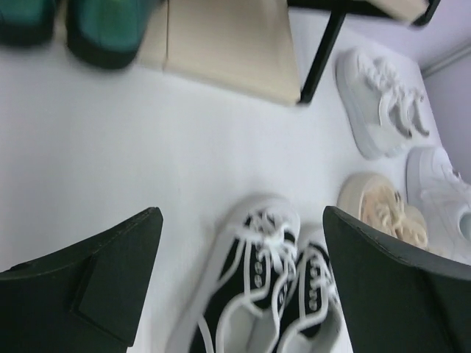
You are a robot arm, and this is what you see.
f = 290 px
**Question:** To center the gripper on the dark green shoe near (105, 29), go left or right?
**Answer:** left

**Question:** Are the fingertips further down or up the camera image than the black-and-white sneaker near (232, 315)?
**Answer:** Up

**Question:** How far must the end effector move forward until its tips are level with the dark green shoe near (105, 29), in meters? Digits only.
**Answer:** 0.201

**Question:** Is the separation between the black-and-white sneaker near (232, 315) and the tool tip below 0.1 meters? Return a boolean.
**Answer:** False

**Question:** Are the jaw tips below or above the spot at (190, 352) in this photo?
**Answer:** Above

